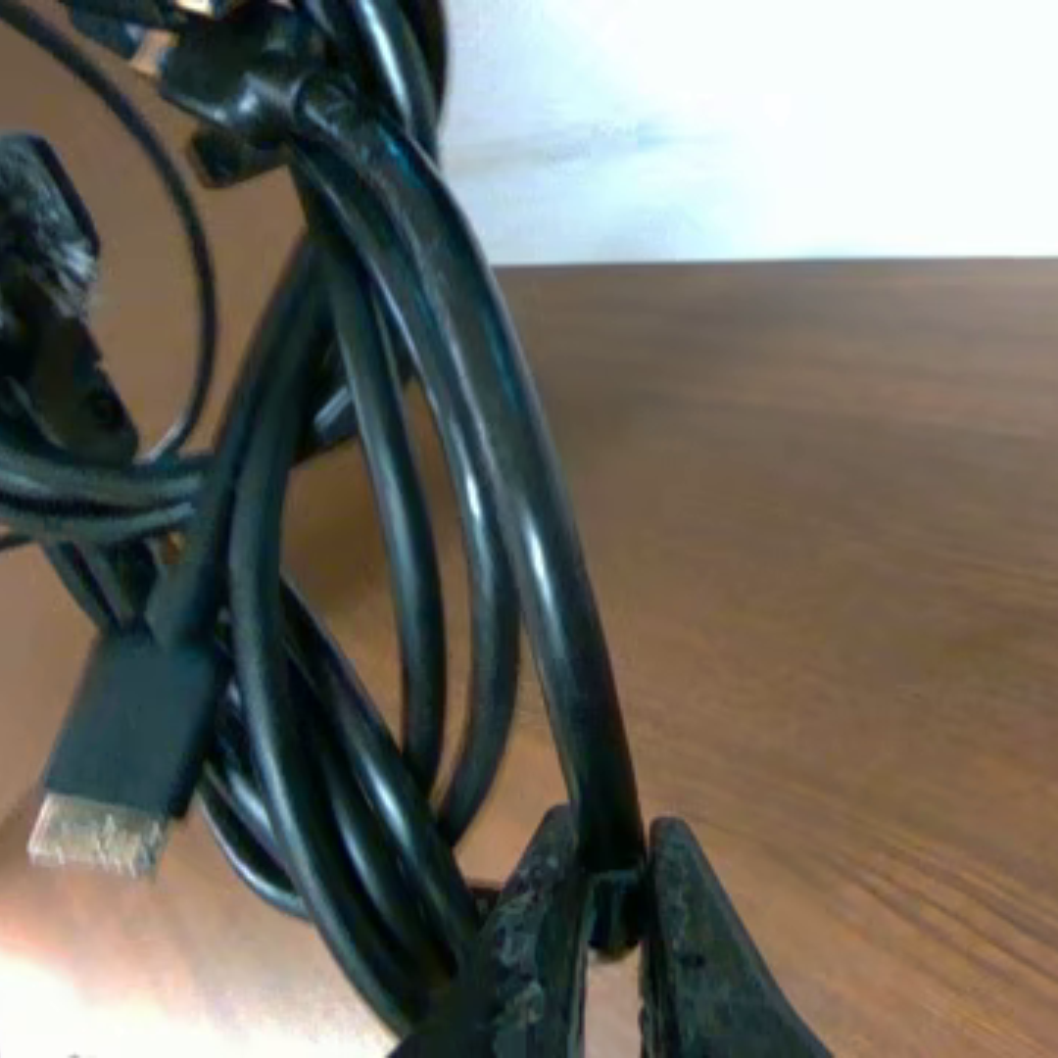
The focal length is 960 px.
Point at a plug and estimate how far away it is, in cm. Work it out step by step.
Pixel: (139, 730)
Opposite edges: (92, 865), (165, 645)
Size in the image = √((165 − 92)² + (865 − 645)²) = 232 px
Real size ≈ 2.6 cm
Depth = focal length × real size ÷ size in the image = 960 × 2.6 ÷ 232 = 10.8 cm
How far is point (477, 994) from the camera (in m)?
0.061
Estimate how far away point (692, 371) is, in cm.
75.0
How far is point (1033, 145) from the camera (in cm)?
56.0
